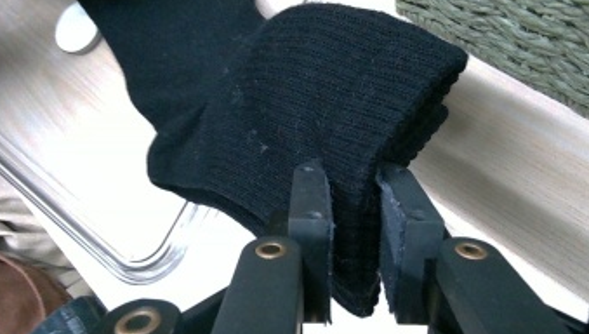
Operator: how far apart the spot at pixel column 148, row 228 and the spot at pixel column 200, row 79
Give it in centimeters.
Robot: 8.2 cm
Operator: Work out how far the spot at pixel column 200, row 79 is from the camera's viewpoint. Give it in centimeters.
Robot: 19.7 cm
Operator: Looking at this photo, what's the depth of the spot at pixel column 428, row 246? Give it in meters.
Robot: 0.070 m
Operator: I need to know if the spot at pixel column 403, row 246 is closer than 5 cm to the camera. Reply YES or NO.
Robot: NO
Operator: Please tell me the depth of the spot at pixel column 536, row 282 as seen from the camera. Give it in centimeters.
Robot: 13.5 cm
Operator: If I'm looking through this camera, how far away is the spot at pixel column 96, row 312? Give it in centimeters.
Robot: 20.1 cm
